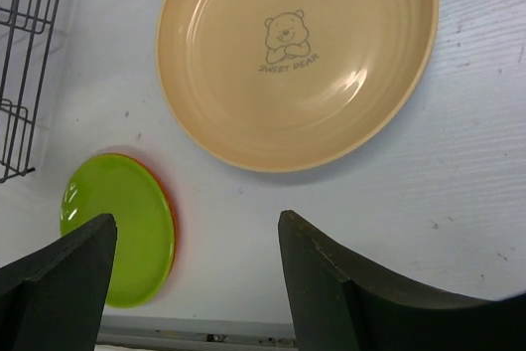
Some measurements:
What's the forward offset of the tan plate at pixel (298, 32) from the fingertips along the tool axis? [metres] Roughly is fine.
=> 0.18
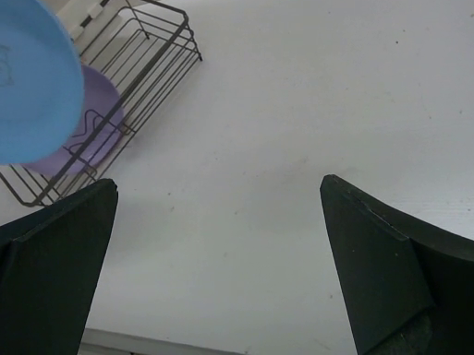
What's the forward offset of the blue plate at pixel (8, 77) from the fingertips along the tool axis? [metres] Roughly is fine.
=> 0.21
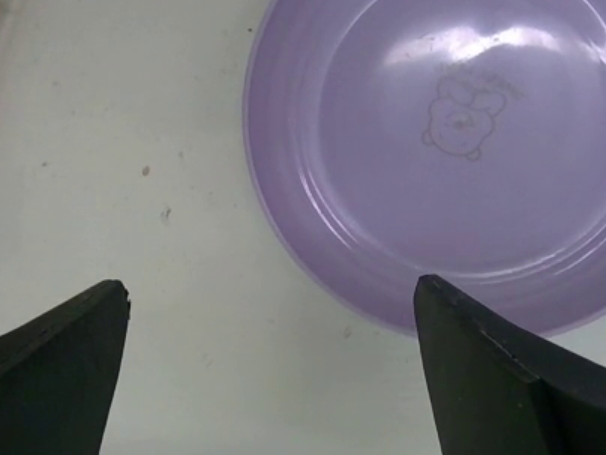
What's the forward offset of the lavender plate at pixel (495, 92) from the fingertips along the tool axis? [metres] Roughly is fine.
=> 0.13
